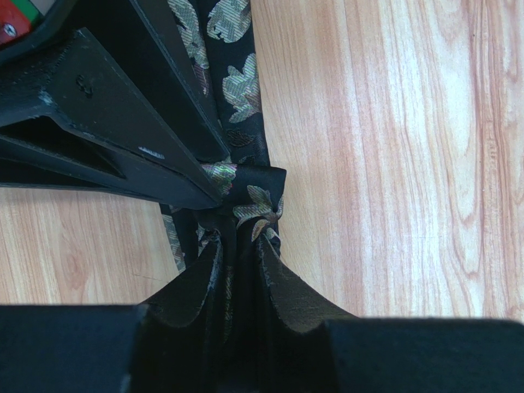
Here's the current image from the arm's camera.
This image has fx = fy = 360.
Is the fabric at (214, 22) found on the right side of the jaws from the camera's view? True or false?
False.
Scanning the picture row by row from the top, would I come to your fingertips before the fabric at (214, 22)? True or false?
False.
